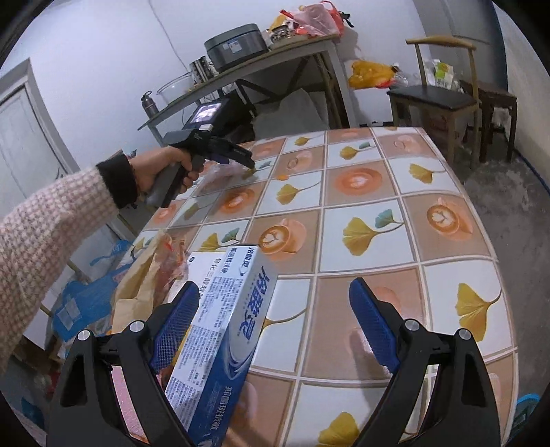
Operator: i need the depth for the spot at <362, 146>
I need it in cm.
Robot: Approx. 33.3 cm
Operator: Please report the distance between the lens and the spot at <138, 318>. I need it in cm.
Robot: Approx. 18.3 cm
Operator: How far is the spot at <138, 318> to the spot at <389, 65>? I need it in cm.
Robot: Approx. 222.2 cm
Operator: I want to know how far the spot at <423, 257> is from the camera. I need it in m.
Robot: Approx. 0.155 m
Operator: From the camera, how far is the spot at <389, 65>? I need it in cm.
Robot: Approx. 124.4 cm
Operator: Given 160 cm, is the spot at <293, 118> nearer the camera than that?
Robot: Yes
